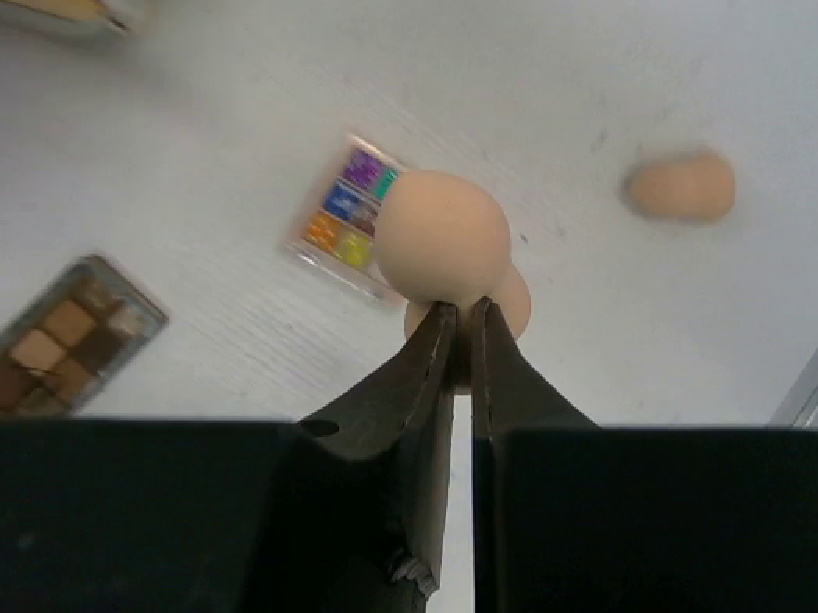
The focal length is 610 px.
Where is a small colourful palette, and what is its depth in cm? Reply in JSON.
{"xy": [331, 237], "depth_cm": 32.4}
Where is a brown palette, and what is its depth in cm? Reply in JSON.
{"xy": [92, 320], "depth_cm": 30.8}
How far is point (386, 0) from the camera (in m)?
0.32
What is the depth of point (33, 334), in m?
0.30
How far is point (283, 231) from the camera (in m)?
0.32
